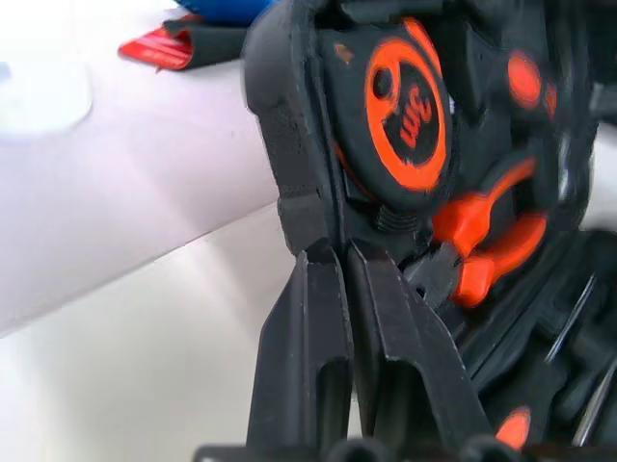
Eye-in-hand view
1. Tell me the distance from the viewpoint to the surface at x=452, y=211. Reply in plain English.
The surface at x=452, y=211 appears at a camera distance of 5.4in.
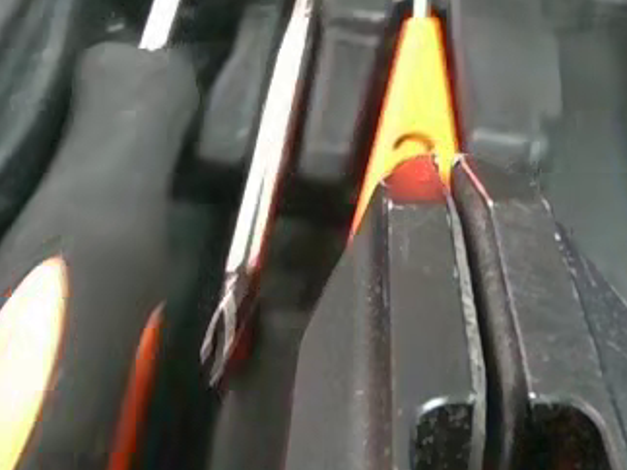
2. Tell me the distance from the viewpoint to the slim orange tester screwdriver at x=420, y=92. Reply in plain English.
The slim orange tester screwdriver at x=420, y=92 appears at a camera distance of 4.5in.
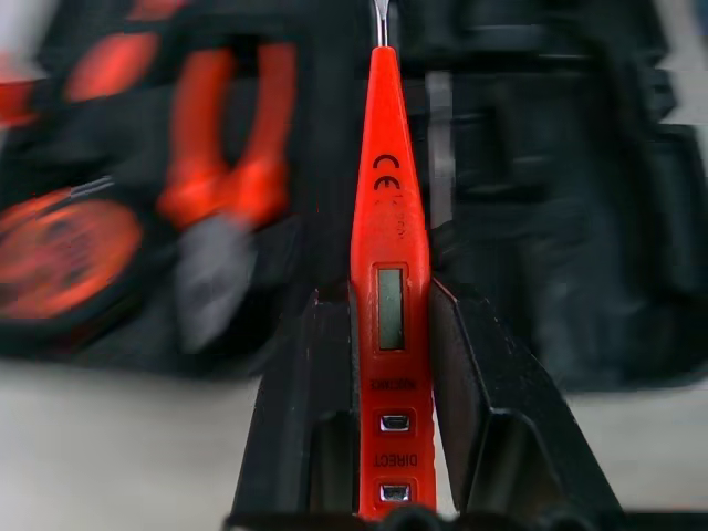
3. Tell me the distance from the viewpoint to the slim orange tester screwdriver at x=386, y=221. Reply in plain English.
The slim orange tester screwdriver at x=386, y=221 appears at a camera distance of 3.5in.
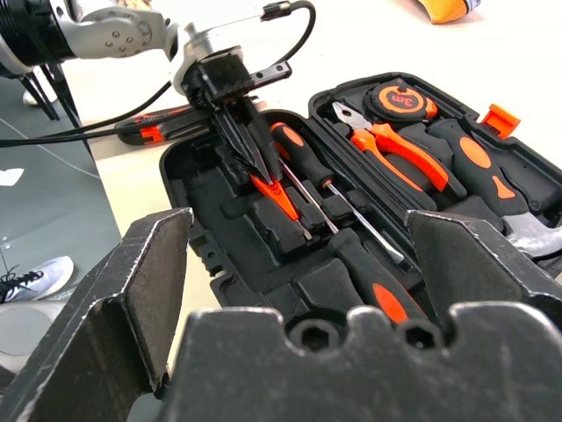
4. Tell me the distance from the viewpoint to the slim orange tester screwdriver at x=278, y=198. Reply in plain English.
The slim orange tester screwdriver at x=278, y=198 appears at a camera distance of 10.5in.
